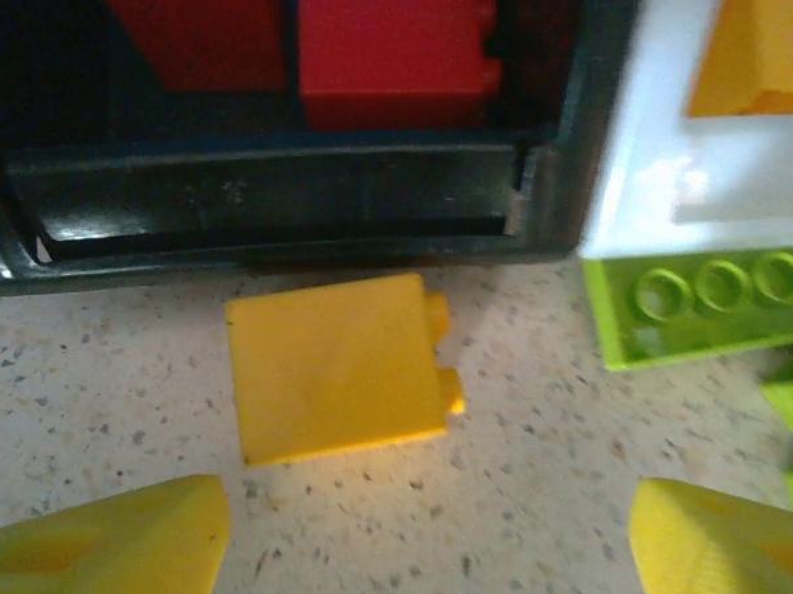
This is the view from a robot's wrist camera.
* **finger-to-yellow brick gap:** 3.0 centimeters
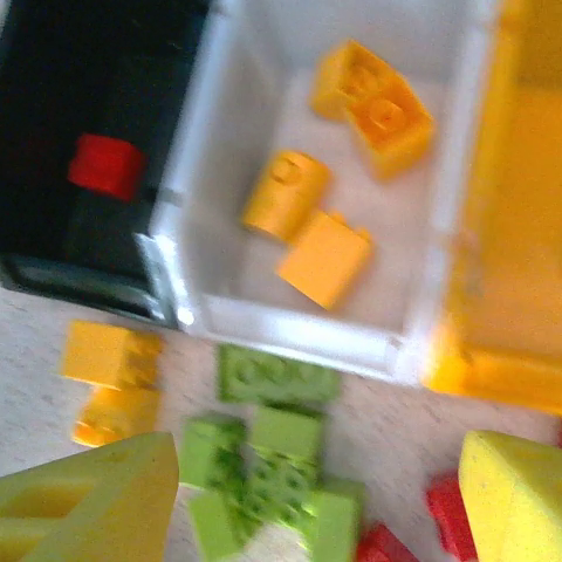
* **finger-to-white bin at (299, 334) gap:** 12.0 centimeters
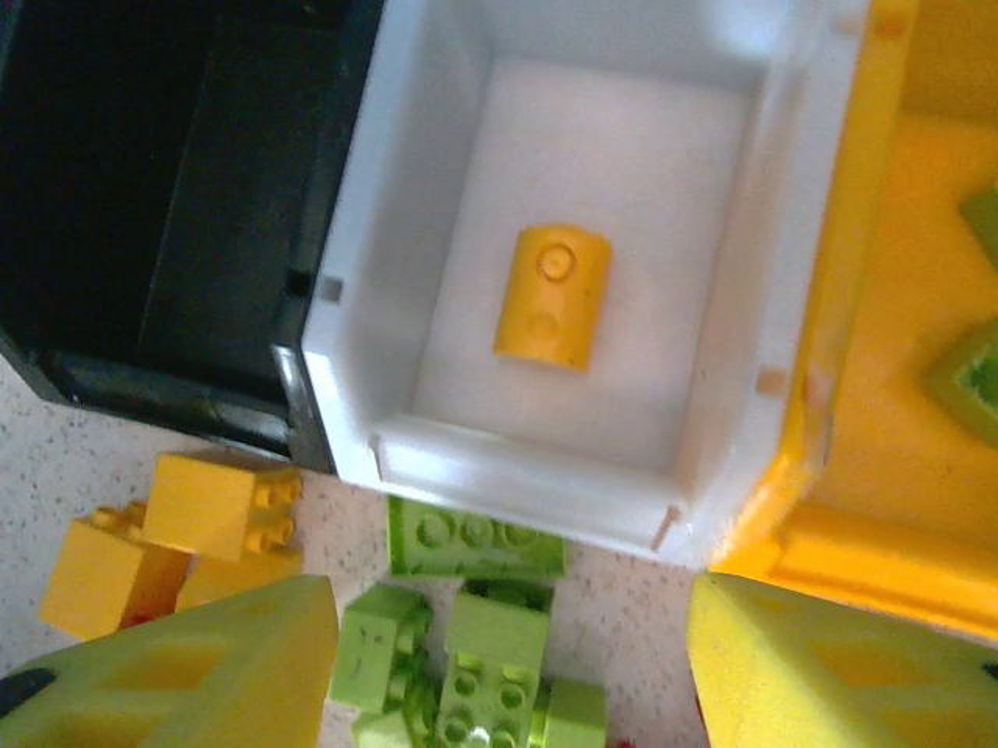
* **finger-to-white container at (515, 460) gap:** 9.3 centimeters
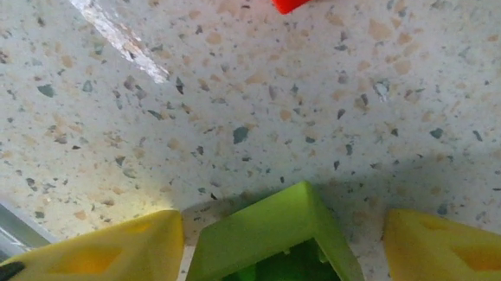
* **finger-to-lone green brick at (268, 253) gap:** 2.3 centimeters
